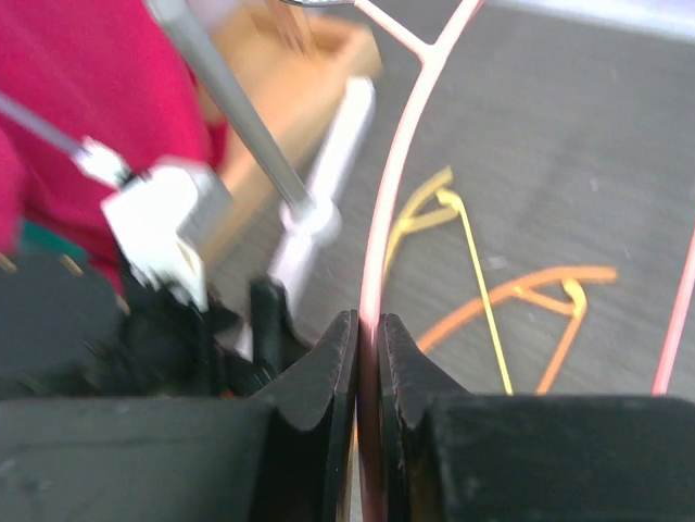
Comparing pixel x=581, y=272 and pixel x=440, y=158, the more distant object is pixel x=440, y=158.
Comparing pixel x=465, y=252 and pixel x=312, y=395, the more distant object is pixel x=465, y=252.
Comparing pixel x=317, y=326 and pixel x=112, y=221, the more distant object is pixel x=317, y=326.
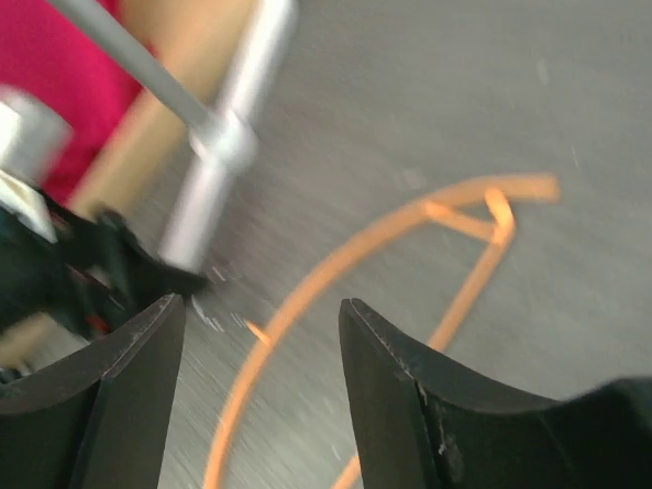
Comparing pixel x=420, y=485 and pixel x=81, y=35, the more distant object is pixel x=81, y=35.
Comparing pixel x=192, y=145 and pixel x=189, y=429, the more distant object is pixel x=192, y=145.
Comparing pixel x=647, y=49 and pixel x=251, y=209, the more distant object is pixel x=251, y=209.
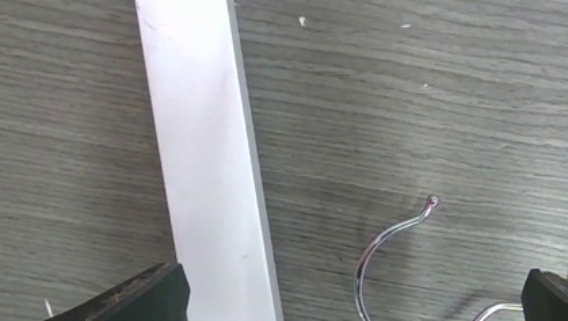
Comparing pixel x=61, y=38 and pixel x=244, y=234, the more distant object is pixel x=61, y=38.
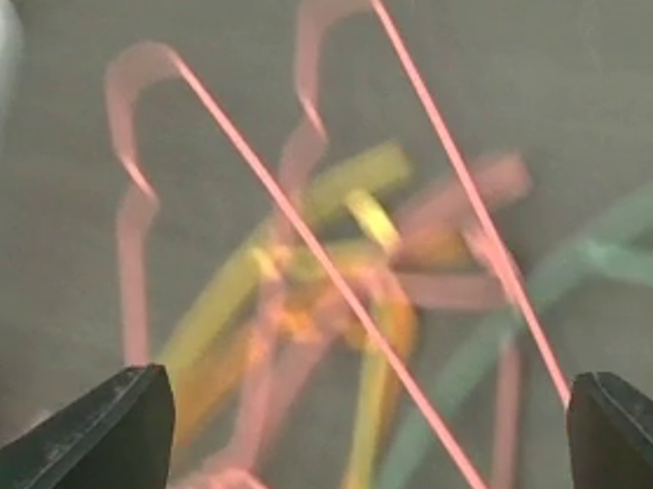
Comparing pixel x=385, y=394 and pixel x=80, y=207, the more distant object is pixel x=80, y=207.
